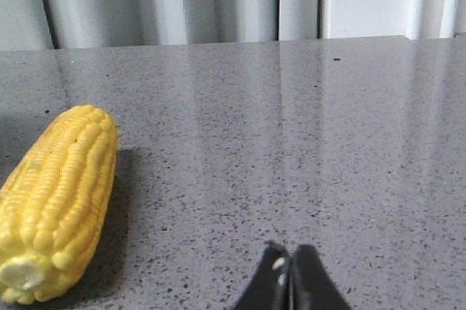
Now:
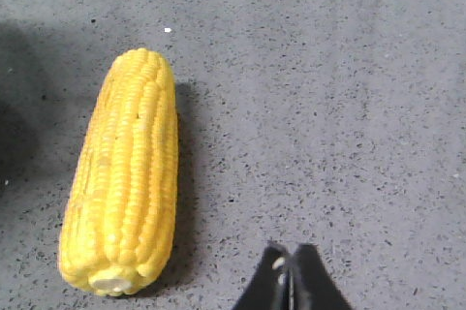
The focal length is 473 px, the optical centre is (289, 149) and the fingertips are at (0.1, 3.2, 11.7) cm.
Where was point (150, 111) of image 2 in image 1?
[89, 139]
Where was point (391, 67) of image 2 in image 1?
[324, 135]
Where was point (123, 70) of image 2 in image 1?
[68, 115]
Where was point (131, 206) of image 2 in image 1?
[56, 197]
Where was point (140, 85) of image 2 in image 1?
[83, 123]
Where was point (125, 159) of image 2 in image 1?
[57, 165]
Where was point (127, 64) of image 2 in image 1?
[72, 112]
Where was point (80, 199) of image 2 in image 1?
[4, 193]
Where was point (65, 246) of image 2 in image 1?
out of view
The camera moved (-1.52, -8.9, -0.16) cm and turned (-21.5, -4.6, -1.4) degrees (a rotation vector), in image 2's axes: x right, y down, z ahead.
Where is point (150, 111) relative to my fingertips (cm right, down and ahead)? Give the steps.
In image 1: (89, 139)
Lens distortion: small
Corrected for the turn = (89, 139) rotated by (21.5, 4.6, 1.4) degrees = (121, -51)
Parallax in y = -51 - 111 = -162 px
Pixels from centre = -51 - 149 = -200 px
Depth = (focal length · move down - pixels from centre · move ahead) / parallax = (473 · (-8.9) - (-200) · (-0.16)) / (-162) = (-4209.7 - 32) / (-162) = -4241.7 / (-162) = 26.2 cm
Right of the camera = (x - centre x) · depth / focal length = (150 - 289) · 26.2 / 473 = -7.7 cm
Down from the camera = (y - centre y) · depth / focal length = (111 - 149) · 26.2 / 473 = -2.1 cm
Offset = (right, down, depth) - fingertips = (-7.7, -2.1, 26.2) - (0.1, 3.2, 11.7) = (-7.8, -5.3, 14.5) cm
Would closing now pinch that exact spot? no
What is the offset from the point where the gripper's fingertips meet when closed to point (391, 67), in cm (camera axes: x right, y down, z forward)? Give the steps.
In image 1: (324, 135)
Lens distortion: small
Corrected for the turn = (324, 135) rotated by (21.5, 4.6, 1.4) degrees = (370, -53)
Parallax in y = -53 - 67 = -120 px
Pixels from centre = -53 - 149 = -202 px
Depth = (focal length · move down - pixels from centre · move ahead) / parallax = (473 · (-8.9) - (-202) · (-0.16)) / (-120) = (-4209.7 - 32.32) / (-120) = -4242.02 / (-120) = 35.4 cm
Right of the camera = (x - centre x) · depth / focal length = (391 - 289) · 35.4 / 473 = 7.6 cm
Down from the camera = (y - centre y) · depth / focal length = (67 - 149) · 35.4 / 473 = -6.1 cm
Offset = (right, down, depth) - fingertips = (7.6, -6.1, 35.4) - (0.1, 3.2, 11.7) = (7.5, -9.3, 23.7) cm
Would closing now pinch that exact spot? no
